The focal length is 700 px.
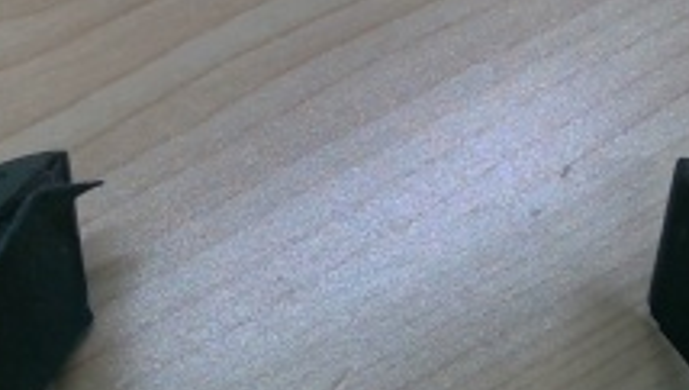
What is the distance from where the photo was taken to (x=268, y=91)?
0.391 ft

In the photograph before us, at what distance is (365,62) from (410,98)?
10 millimetres

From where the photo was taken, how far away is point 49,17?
0.122 metres

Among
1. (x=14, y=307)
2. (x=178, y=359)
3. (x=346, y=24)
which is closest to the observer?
(x=14, y=307)

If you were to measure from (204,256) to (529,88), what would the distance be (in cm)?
6.3

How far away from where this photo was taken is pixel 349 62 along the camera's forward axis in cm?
12.3

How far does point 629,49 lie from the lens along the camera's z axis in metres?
0.129

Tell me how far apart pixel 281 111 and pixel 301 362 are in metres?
0.042

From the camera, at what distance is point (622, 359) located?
104 mm

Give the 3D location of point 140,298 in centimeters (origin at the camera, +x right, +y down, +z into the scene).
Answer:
(-3.0, 1.5, 10.2)

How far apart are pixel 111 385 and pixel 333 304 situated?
1.32 inches

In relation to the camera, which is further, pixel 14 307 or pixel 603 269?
pixel 603 269

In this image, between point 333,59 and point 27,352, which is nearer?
point 27,352

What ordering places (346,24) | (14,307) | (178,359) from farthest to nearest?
(346,24) → (178,359) → (14,307)

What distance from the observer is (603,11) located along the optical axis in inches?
5.21

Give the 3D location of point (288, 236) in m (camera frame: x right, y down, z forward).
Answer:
(-0.009, 0.006, 0.108)

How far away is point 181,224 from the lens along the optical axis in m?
0.108

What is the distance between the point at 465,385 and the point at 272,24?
0.070 meters

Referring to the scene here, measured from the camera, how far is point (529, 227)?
112 millimetres

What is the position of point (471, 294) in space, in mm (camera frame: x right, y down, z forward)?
(19, 15, 107)

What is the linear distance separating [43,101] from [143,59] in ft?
0.059

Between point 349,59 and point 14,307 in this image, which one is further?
point 349,59

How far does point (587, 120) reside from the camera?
0.122 metres
